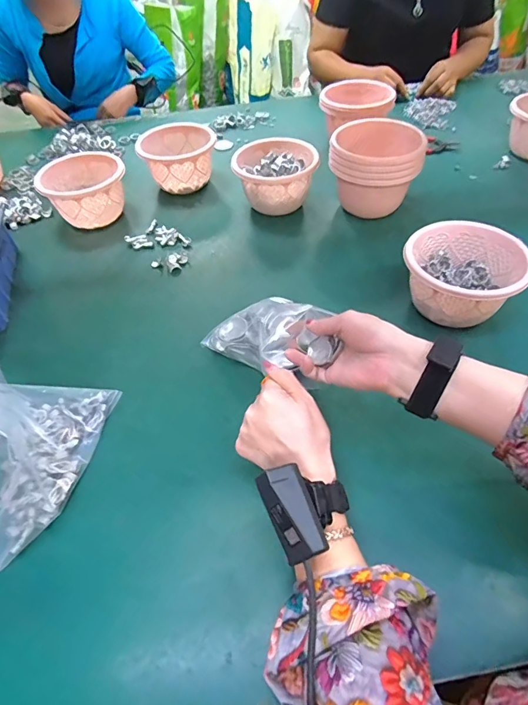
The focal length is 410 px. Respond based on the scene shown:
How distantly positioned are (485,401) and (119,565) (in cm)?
36.1

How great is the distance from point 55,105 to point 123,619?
1376 millimetres

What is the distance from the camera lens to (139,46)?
1201mm

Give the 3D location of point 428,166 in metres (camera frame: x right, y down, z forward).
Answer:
(0.346, -0.390, 0.867)

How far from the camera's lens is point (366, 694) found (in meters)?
0.27

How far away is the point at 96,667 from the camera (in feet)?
1.12

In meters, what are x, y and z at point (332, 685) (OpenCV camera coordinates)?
(0.044, 0.213, 0.264)

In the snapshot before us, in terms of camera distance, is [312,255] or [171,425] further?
[312,255]

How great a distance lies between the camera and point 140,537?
1.342ft

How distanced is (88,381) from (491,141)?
0.97 metres

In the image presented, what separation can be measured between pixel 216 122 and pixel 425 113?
51.2 centimetres

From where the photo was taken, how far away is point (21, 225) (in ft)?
2.56

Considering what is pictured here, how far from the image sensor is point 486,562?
0.37 m

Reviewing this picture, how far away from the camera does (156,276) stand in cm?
66.9

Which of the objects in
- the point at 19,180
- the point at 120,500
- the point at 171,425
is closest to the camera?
the point at 120,500

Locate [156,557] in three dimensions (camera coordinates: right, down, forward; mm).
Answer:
(-103, 196, 395)

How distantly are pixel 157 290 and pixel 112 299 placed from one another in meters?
0.07

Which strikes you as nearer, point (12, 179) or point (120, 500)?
point (120, 500)

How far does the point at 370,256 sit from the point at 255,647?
53.6 cm

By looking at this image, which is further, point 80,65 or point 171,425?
point 80,65

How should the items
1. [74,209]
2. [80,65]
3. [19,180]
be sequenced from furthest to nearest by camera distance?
1. [80,65]
2. [19,180]
3. [74,209]

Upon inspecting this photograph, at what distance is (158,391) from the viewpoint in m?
0.52

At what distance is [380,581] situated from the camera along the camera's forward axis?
31.2 centimetres
